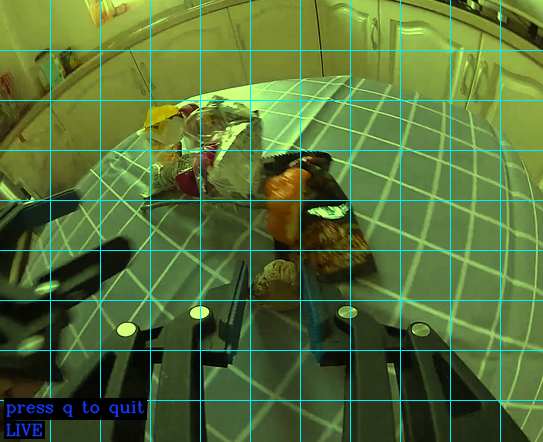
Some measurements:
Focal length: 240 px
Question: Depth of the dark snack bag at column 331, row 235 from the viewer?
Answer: Around 5.2in.

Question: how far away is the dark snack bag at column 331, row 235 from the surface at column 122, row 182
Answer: Around 8.4in.

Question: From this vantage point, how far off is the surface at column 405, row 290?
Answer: Around 4.6in.

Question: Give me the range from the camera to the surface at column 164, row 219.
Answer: Around 7.0in.

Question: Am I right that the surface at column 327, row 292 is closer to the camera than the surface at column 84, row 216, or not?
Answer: Yep.

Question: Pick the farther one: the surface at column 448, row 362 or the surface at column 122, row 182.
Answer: The surface at column 122, row 182.

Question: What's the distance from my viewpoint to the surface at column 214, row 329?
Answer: Around 3.0in.

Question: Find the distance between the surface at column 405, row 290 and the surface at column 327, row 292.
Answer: Around 2.2in.

